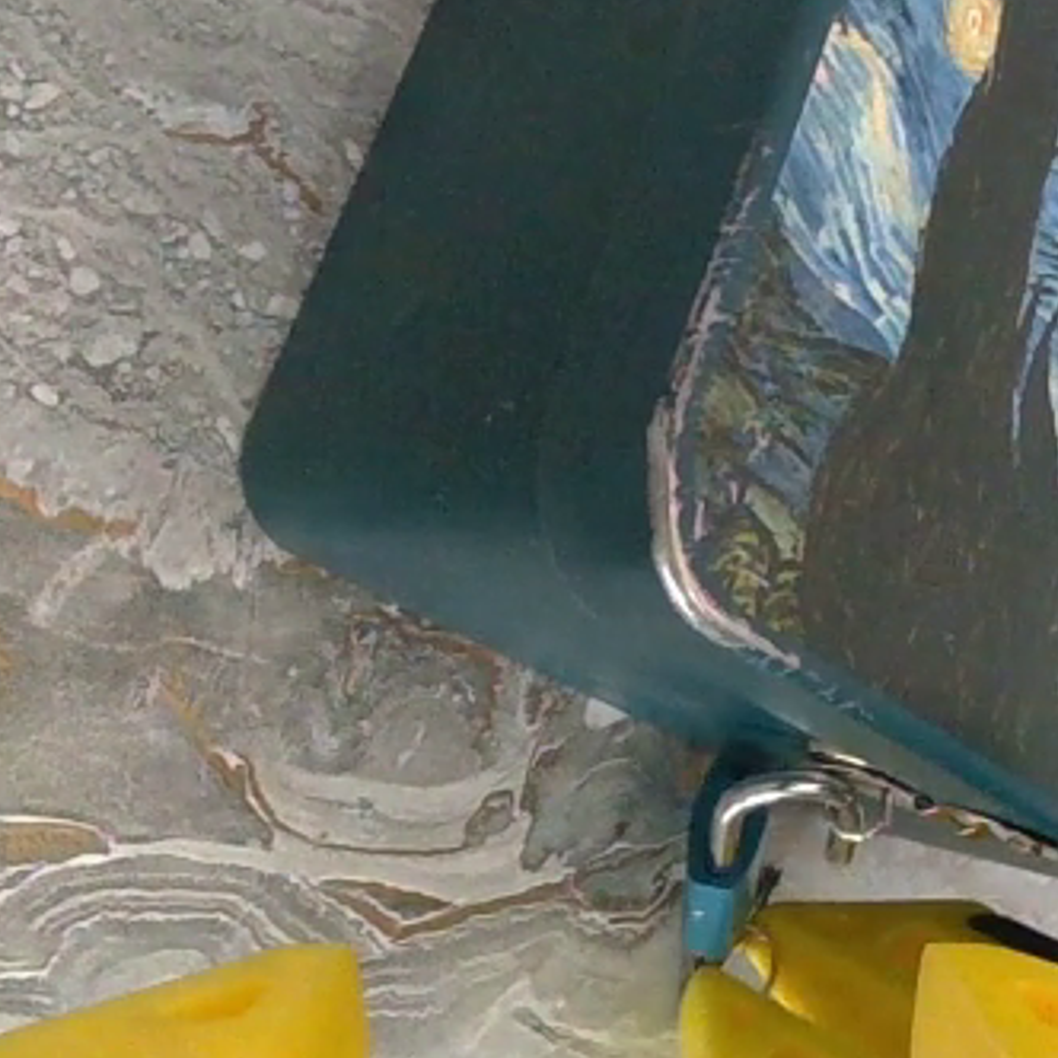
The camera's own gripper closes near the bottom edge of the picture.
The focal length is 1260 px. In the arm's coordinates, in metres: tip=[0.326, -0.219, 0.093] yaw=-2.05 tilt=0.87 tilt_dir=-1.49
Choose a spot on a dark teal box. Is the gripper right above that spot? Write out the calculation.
Dark teal box: pixel (546, 195)
Spot straight below the gripper: (168, 825)
Error right in the picture ≈ 0.016 m
Error up in the picture ≈ 0.068 m
Picture right, in the arm's axes = (cos(yaw), sin(yaw)) = (cos(-2.05), sin(-2.05)) = (-0.461, -0.887)
Picture up, in the arm's axes = (-sin(yaw), cos(yaw)) = (0.887, -0.461)
Move = error right × picture right + error up × picture up = 0.016 × (-0.461, -0.887) + 0.068 × (0.887, -0.461) = (0.053, -0.046) m
New position = tip + move = (0.326, -0.219) + (0.053, -0.046) = (0.379, -0.265) m
Length of the move = √(0.053² + (-0.046)²) = 0.070 m
Lined up (within 0.02 m)? 0.070 ≥ 0.02, so no
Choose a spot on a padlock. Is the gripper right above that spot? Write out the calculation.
Padlock: pixel (718, 877)
Spot straight below the gripper: (168, 825)
Error right in the picture ≈ 0.081 m
Error up in the picture ≈ -0.020 m
Picture right, in the arm's axes = (cos(yaw), sin(yaw)) = (cos(-2.05), sin(-2.05)) = (-0.461, -0.887)
Picture up, in the arm's axes = (-sin(yaw), cos(yaw)) = (0.887, -0.461)
Move = error right × picture right + error up × picture up = 0.081 × (-0.461, -0.887) + (-0.020) × (0.887, -0.461) = (-0.055, -0.063) m
New position = tip + move = (0.326, -0.219) + (-0.055, -0.063) = (0.271, -0.282) m
Length of the move = √((-0.055)² + (-0.063)²) = 0.084 m
Lined up (within 0.02 m)? 0.084 ≥ 0.02, so no
